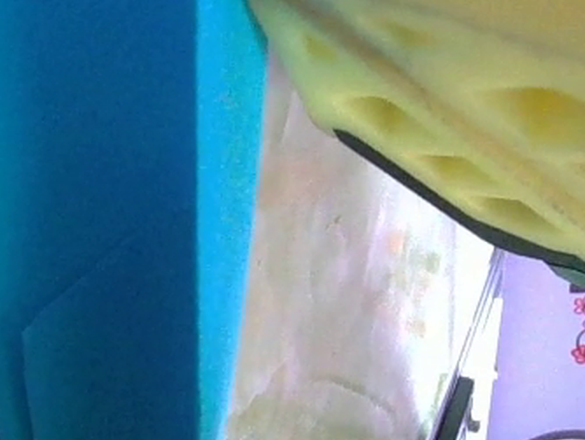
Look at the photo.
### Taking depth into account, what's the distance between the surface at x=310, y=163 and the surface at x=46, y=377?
~8.7 centimeters

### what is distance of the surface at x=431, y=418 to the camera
~35.9 centimeters

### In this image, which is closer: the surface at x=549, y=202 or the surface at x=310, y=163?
the surface at x=549, y=202

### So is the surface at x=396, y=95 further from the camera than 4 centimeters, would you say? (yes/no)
yes

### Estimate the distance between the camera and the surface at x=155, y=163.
~6.4 centimeters

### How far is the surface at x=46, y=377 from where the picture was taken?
~6.6 centimeters

